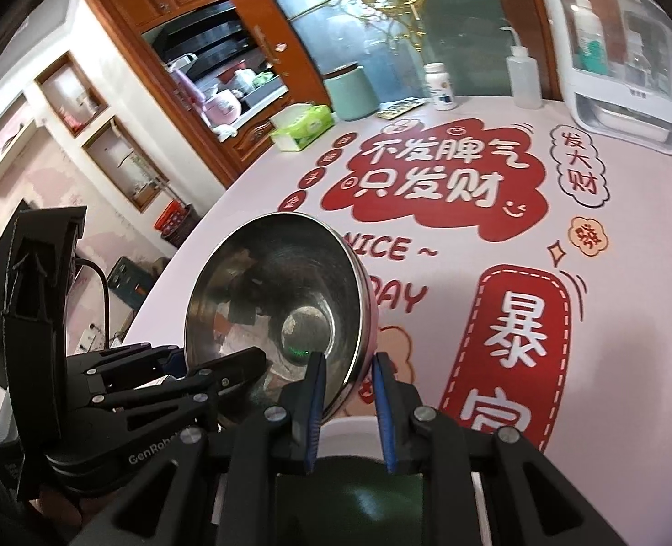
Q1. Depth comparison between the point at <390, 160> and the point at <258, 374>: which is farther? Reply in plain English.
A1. Looking at the point at <390, 160> and the point at <258, 374>, the one further back is the point at <390, 160>.

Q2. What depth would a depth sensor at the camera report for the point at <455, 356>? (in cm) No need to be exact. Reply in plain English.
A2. The image puts the point at <455, 356> at a depth of 21 cm.

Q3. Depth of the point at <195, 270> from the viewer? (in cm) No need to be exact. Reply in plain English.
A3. The distance between the lens and the point at <195, 270> is 49 cm.

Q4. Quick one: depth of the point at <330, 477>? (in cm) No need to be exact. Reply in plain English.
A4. The camera is separated from the point at <330, 477> by 15 cm.

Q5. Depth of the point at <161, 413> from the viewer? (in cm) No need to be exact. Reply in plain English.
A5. The depth of the point at <161, 413> is 9 cm.

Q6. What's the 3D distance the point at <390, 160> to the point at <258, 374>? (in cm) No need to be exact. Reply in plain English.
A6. The real-world distance between the point at <390, 160> and the point at <258, 374> is approximately 39 cm.

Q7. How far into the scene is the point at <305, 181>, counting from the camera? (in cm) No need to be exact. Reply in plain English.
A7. Judging by eye, the point at <305, 181> is 50 cm from the camera.

